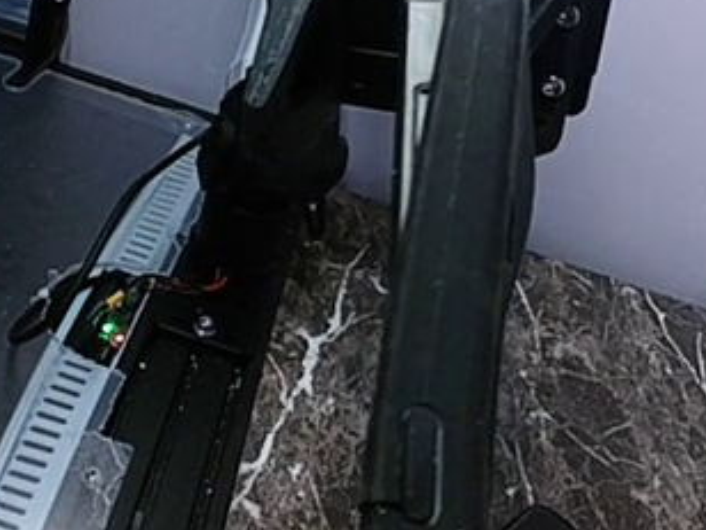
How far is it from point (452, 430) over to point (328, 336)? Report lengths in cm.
48.6 cm

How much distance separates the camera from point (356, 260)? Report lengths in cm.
64.2 cm

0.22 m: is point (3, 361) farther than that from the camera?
yep

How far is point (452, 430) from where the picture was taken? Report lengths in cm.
7.3 cm

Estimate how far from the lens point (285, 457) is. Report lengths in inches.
18.0 in

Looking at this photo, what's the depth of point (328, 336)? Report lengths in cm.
55.7 cm

